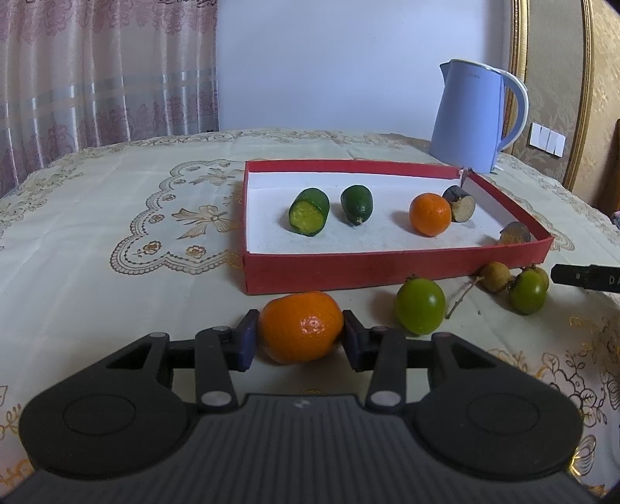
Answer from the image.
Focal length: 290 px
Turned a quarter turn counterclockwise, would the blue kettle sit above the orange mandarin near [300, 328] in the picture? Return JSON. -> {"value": "yes"}
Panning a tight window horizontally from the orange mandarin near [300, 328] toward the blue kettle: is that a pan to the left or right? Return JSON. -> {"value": "right"}
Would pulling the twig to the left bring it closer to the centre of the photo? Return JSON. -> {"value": "yes"}
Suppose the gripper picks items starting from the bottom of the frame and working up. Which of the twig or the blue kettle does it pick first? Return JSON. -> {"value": "the twig"}
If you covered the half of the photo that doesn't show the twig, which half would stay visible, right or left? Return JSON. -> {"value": "right"}
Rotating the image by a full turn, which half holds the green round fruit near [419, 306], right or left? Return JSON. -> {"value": "right"}
